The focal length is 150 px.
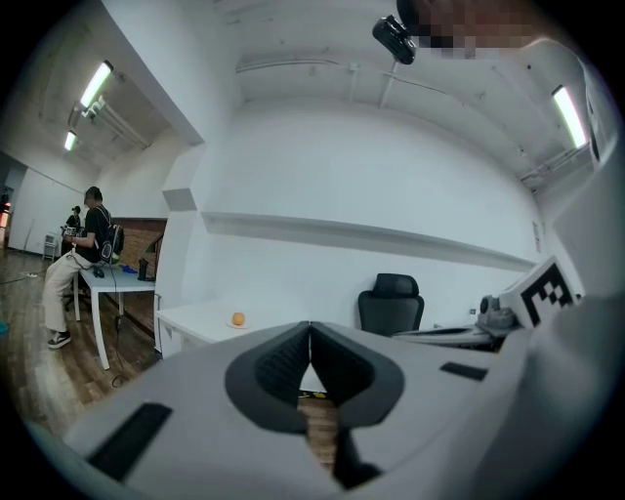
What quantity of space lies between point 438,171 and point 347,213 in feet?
3.731

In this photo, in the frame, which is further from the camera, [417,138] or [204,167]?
[417,138]

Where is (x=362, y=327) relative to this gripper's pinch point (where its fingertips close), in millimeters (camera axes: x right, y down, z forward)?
(362, 522, 873)

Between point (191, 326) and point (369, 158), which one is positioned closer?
point (191, 326)

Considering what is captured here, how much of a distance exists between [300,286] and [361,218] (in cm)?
70.2

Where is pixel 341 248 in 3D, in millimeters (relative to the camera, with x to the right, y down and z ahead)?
(232, -11, 1173)

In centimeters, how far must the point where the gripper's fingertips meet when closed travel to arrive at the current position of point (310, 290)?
104.9

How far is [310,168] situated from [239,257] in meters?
0.957

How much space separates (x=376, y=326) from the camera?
970mm

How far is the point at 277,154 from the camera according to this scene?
1164mm

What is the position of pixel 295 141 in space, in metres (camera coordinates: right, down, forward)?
(-0.160, -1.017, 1.186)

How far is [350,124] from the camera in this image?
3.972 ft

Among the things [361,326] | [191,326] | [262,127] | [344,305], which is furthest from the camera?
[262,127]

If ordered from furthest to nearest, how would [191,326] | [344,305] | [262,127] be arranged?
[262,127] > [344,305] > [191,326]

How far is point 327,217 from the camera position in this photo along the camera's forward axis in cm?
105.0

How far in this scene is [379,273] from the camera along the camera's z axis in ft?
3.456

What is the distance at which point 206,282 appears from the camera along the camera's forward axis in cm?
116.0

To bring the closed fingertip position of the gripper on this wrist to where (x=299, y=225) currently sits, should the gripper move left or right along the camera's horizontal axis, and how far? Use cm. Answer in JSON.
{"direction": "left", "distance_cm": 11.9}

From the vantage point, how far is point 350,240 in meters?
1.180

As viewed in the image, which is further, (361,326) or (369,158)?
(369,158)

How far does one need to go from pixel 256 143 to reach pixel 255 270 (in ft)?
4.023

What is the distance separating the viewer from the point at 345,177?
1.102m

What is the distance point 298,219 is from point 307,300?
2.073 feet

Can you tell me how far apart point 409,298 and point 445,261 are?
597mm

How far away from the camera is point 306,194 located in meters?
1.085

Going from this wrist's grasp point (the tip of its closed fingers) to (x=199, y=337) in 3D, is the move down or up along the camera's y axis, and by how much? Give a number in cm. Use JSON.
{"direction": "down", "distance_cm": 34.3}

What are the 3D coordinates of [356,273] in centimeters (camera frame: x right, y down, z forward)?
(35.2, 19.2, 113.4)
